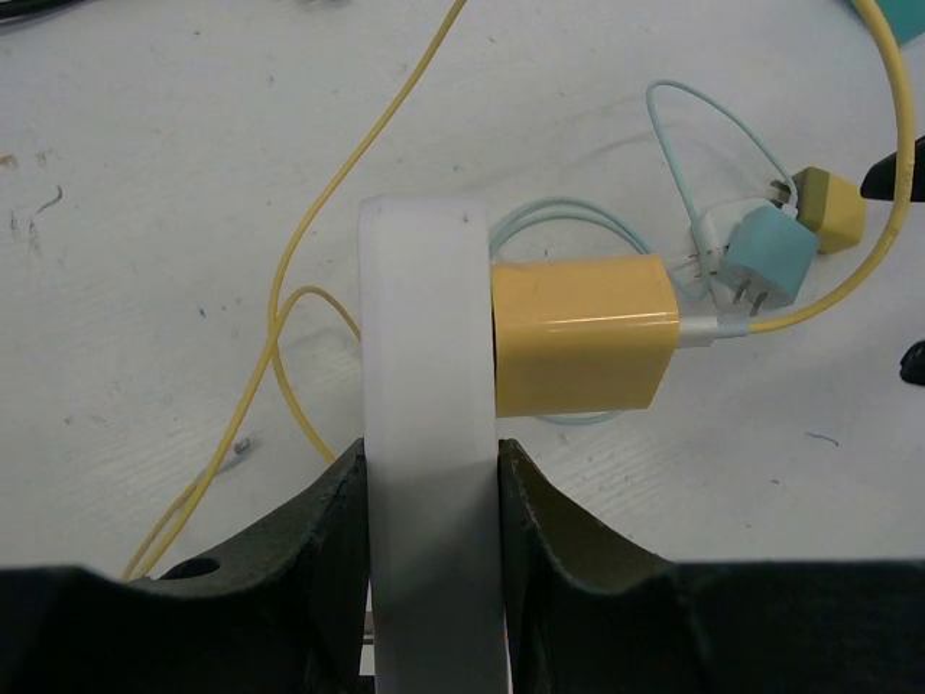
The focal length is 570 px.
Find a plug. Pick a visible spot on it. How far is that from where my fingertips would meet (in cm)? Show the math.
Where the fingertips would meet: at (440, 444), depth: about 14.8 cm
Plug: at (772, 252), depth: about 30.7 cm
Ahead = object depth - fingertip depth = 30.7 - 14.8 = 15.9 cm
Right of the fingertips: about 17.3 cm
Down from the fingertips: about -7.9 cm
Distance = sqrt(ahead^2 + right^2 + down^2) = sqrt(15.9^2 + 17.3^2 + (-7.9)^2) = 24.8 cm
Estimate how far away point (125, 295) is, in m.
0.276
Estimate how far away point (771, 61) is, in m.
0.384
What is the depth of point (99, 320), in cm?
27.1
